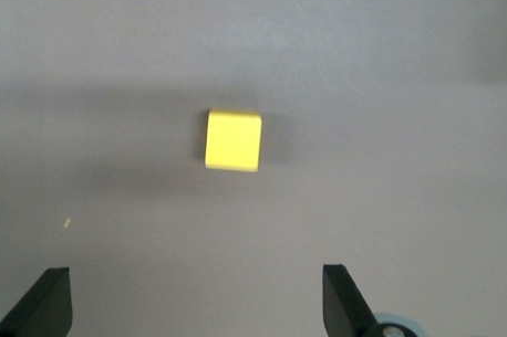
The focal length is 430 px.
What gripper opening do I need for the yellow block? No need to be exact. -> The breadth of the yellow block is about 0.05 metres.
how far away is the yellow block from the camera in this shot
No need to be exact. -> The yellow block lies at roughly 0.40 metres from the camera.
